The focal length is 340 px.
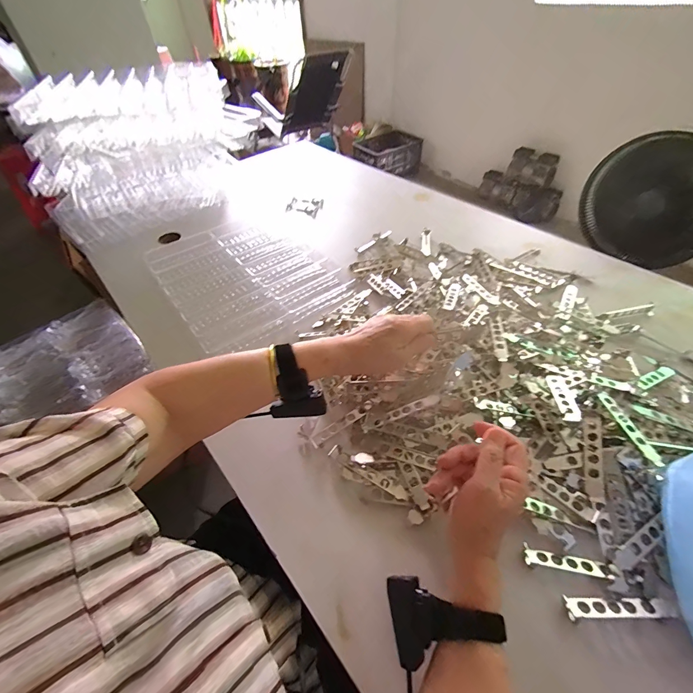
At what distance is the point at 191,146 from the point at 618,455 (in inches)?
42.07

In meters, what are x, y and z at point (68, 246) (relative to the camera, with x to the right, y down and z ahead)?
(-1.353, -0.486, 1.655)

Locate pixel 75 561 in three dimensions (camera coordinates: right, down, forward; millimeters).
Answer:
(-167, 132, 209)

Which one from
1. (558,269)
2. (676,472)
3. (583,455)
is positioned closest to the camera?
(676,472)

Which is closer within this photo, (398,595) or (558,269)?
(398,595)

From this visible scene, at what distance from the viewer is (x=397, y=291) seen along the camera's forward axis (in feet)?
2.223

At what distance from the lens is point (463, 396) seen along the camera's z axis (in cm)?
50.9

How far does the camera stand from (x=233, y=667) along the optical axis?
22.4 centimetres

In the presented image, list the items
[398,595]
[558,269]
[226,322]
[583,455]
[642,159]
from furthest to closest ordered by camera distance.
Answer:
[642,159] → [558,269] → [226,322] → [583,455] → [398,595]

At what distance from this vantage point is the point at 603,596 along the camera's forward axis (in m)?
0.361

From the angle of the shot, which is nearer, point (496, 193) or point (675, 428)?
point (675, 428)

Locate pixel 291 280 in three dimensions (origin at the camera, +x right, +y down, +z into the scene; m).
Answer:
(-0.121, -0.145, 0.748)

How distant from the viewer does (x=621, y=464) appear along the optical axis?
0.426m

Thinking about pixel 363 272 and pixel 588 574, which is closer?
pixel 588 574

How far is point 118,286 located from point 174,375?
30.29 inches

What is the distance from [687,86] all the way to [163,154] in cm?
241.7

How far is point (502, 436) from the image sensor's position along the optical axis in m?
0.366

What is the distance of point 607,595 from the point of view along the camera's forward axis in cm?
36.2

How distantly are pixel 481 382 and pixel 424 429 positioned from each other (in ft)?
0.397

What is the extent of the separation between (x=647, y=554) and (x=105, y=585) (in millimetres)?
509

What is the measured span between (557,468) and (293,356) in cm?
36.9

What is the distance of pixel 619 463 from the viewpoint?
42.7cm

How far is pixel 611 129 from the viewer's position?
6.471 ft
